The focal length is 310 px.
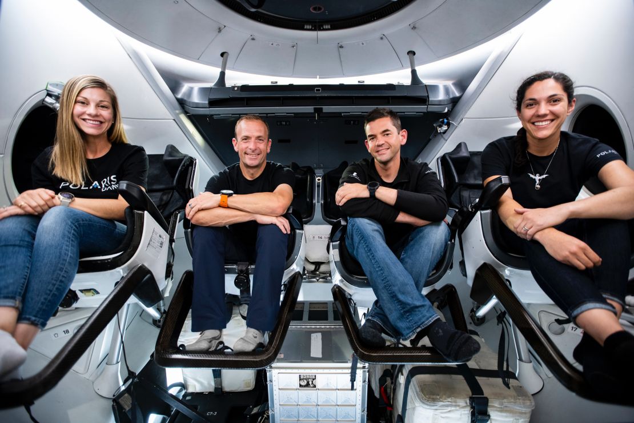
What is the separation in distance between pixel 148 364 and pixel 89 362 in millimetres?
476

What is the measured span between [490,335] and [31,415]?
265cm

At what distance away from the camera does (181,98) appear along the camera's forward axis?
3070 mm

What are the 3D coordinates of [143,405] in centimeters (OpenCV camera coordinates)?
(-98, 109, 173)

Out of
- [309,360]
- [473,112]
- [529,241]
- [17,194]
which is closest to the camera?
[529,241]

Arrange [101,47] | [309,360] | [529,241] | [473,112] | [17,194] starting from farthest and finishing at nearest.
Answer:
1. [473,112]
2. [101,47]
3. [17,194]
4. [309,360]
5. [529,241]

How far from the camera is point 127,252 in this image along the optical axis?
146cm

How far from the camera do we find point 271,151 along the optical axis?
3605 mm

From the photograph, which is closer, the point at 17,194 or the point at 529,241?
the point at 529,241

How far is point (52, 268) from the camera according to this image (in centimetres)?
122

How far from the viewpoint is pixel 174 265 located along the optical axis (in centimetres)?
284

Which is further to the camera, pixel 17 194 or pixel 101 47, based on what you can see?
pixel 101 47

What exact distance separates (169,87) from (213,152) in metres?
0.78

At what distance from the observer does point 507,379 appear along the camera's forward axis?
161cm

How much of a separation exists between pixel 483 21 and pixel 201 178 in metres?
2.90

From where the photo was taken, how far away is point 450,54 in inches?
113

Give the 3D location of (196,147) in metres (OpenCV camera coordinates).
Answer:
(-1.24, -0.66, 3.16)

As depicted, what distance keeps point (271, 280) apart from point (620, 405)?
55.3 inches

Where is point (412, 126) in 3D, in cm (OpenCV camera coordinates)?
(105, -93, 338)

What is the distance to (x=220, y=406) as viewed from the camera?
193 centimetres

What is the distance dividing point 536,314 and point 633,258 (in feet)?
1.98

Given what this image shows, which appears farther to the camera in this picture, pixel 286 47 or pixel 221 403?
pixel 286 47

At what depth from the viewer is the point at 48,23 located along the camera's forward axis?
6.72 ft
